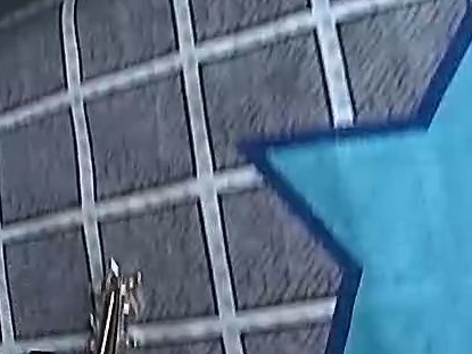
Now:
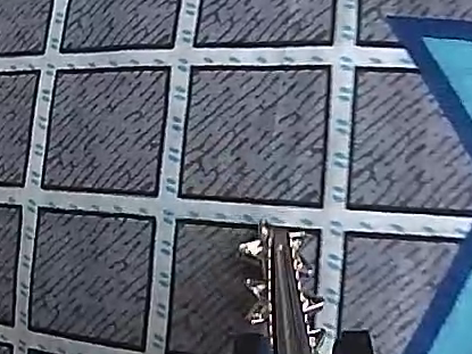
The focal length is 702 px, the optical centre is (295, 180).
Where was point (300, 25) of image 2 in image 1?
[169, 166]
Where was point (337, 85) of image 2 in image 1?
[207, 212]
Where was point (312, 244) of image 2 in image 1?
[218, 347]
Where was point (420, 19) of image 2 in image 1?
[259, 138]
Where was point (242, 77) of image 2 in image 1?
[137, 221]
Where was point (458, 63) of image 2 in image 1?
[296, 168]
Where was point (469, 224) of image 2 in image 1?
[333, 305]
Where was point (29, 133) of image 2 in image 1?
out of view
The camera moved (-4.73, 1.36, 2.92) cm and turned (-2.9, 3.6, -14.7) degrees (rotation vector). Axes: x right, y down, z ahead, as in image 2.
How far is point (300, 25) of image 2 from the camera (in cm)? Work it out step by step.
Same point in image 1: (169, 166)
Lens distortion: small
Without the rotation = (169, 166) rotated by (2.9, -3.6, 14.7) degrees = (135, 93)
Disparity in x = 135 - 300 = -165 px
Pixels from centre = 135 - 295 = -160 px
Depth = (focal length * move right - pixels from centre * move ahead) / disparity = (702 * (-4.73) - (-160) * 2.92) / (-165) = (-3320.46 - (-467.2)) / (-165) = -2853.26 / (-165) = 17.3 cm
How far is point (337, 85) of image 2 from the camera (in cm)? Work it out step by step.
Same point in image 1: (207, 212)
Lens distortion: small
Without the rotation = (207, 212) rotated by (2.9, -3.6, 14.7) degrees = (162, 148)
Disparity in x = 162 - 337 = -175 px
Pixels from centre = 162 - 295 = -133 px
Depth = (focal length * move right - pixels from centre * move ahead) / disparity = (702 * (-4.73) - (-133) * 2.92) / (-175) = (-3320.46 - (-388.36)) / (-175) = -2932.1 / (-175) = 16.8 cm
